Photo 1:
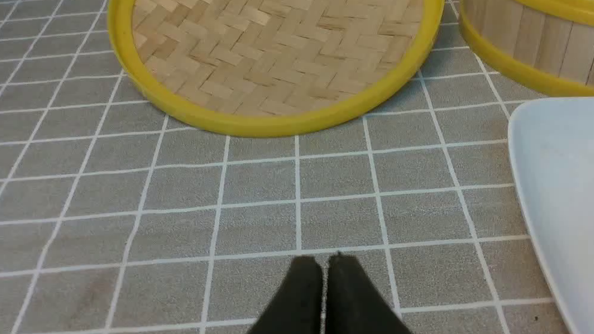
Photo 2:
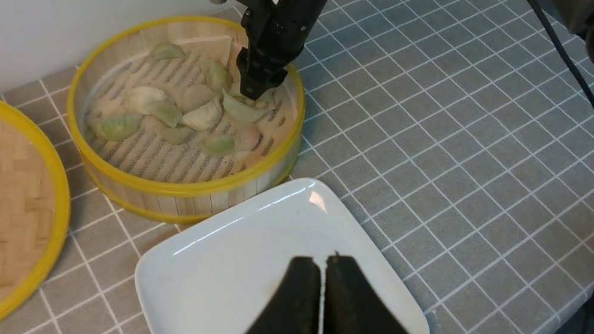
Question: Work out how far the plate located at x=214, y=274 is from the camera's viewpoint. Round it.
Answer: 55 cm

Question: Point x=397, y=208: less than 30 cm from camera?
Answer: no

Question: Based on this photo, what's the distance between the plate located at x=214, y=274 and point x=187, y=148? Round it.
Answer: 15 cm

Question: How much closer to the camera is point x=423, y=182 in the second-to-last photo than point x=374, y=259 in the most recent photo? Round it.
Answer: 25 cm

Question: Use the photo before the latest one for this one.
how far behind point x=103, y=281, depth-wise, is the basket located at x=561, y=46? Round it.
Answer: 6 cm

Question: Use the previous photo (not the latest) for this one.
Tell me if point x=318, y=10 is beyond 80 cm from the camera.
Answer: no

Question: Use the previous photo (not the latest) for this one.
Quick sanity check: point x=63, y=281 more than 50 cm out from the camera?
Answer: no

